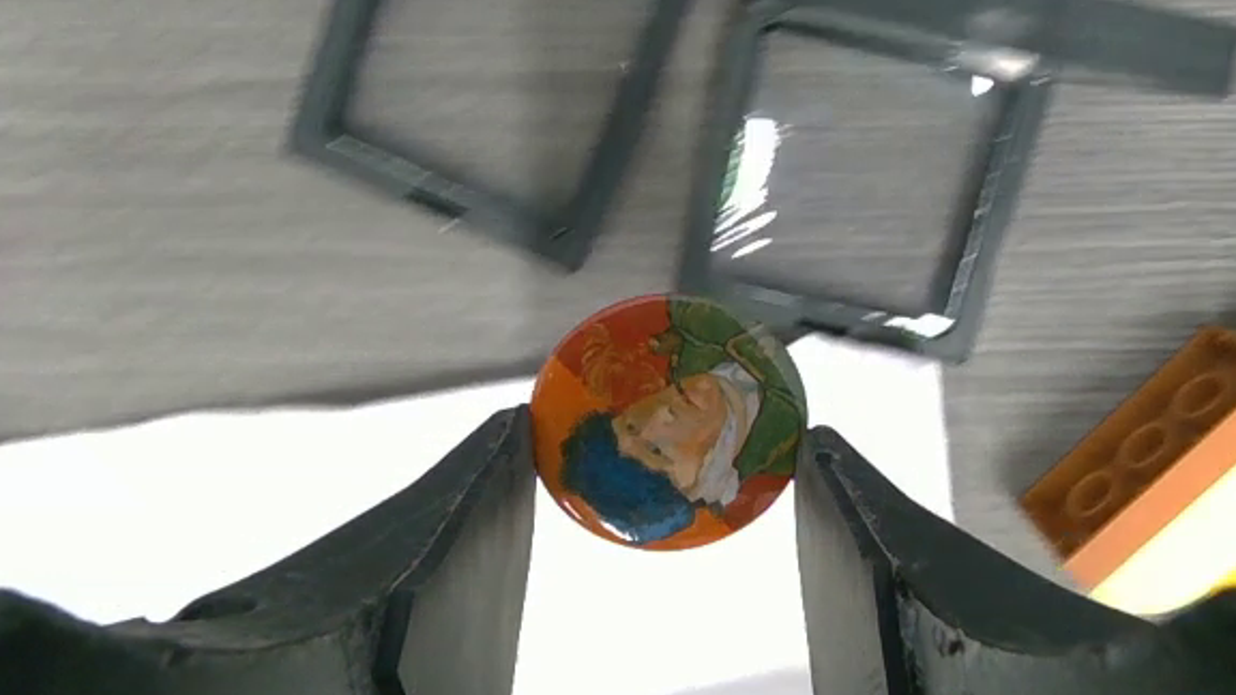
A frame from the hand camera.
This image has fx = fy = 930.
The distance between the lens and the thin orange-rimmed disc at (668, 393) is fourteen centimetres.
